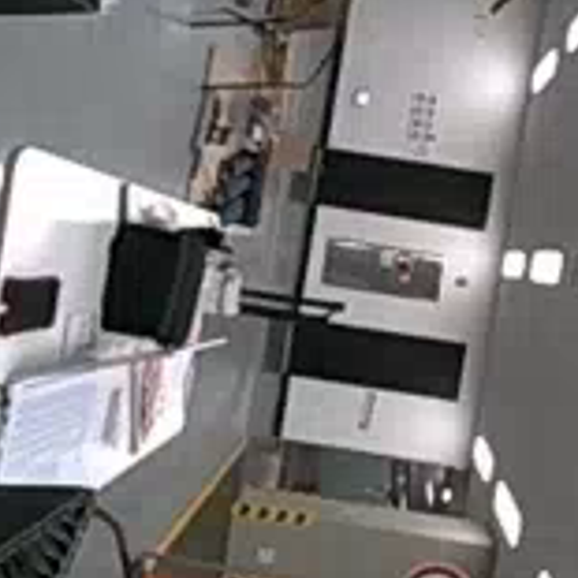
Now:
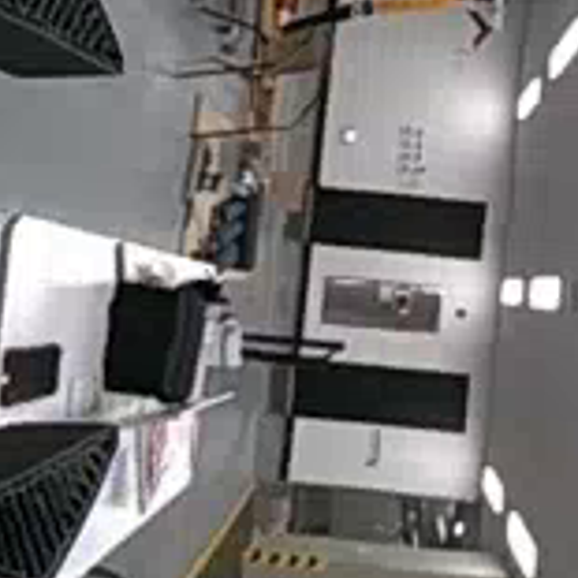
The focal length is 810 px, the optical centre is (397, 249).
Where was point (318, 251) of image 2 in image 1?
[323, 213]
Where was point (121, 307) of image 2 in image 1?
[122, 248]
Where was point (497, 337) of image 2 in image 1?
[496, 308]
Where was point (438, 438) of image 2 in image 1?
[431, 404]
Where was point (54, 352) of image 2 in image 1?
[53, 285]
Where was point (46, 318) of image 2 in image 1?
[47, 253]
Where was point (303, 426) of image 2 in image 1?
[298, 385]
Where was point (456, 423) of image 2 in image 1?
[450, 391]
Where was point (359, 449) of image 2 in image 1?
[353, 411]
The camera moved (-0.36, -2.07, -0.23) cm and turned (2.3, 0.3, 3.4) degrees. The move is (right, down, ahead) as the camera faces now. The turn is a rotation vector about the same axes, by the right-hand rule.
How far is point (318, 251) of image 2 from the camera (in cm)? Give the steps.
Same point in image 1: (323, 213)
Lens distortion: small
Without the rotation = (323, 213) rotated by (-2.3, -0.3, -3.4) degrees = (318, 250)
Parallax in y = 250 − 251 = -1 px, too small to triangulate
Estimated depth ≈ 872.6 cm
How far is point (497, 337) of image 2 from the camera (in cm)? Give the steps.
Same point in image 1: (496, 308)
Lens distortion: small
Without the rotation = (496, 308) rotated by (-2.3, -0.3, -3.4) degrees = (496, 335)
Parallax in y = 335 − 337 = -2 px, too small to triangulate
Estimated depth ≈ 881.1 cm
